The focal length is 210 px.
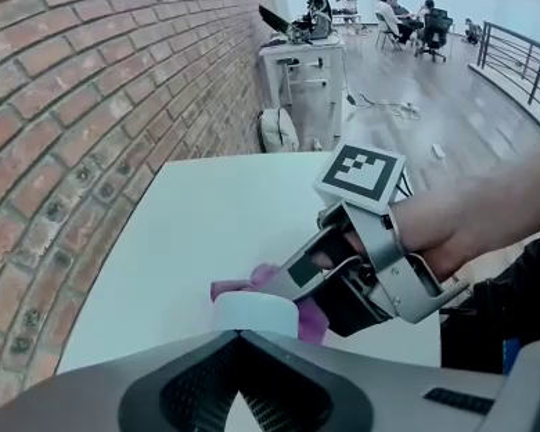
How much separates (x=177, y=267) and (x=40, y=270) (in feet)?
0.839

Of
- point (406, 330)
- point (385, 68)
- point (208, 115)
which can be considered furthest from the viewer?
point (385, 68)

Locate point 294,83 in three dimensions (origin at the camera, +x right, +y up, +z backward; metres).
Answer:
(0.413, 1.997, -2.947)

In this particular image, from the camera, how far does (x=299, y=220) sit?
387 millimetres

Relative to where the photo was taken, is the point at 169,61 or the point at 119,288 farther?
the point at 169,61

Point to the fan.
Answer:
(262, 310)

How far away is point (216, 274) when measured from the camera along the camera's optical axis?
0.339 m

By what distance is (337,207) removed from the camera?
168 mm

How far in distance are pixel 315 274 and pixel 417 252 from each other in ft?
0.289

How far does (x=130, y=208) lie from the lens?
0.442 m

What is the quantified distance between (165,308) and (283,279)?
0.250m

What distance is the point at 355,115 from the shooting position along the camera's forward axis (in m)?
2.279

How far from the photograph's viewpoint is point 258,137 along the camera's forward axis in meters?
1.555

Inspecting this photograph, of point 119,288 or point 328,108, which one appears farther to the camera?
point 328,108

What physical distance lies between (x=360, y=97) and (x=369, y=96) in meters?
0.138

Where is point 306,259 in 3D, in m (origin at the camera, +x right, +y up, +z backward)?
(0.031, -0.036, -0.172)

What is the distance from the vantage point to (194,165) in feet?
1.735

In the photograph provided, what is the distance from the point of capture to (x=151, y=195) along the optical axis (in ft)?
1.565
